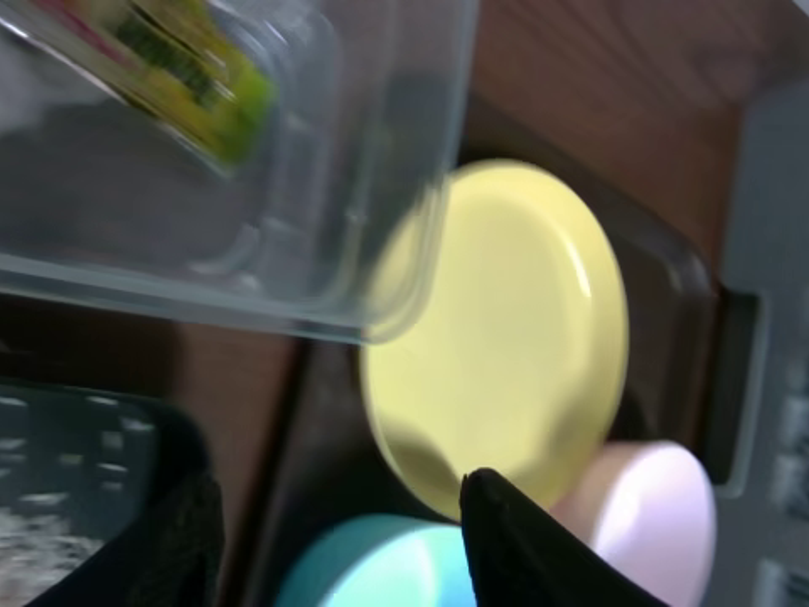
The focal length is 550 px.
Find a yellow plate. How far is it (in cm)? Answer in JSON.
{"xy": [492, 386], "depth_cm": 30.3}
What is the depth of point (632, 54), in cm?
35.9
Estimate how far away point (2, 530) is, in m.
0.19
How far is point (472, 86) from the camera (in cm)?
28.9
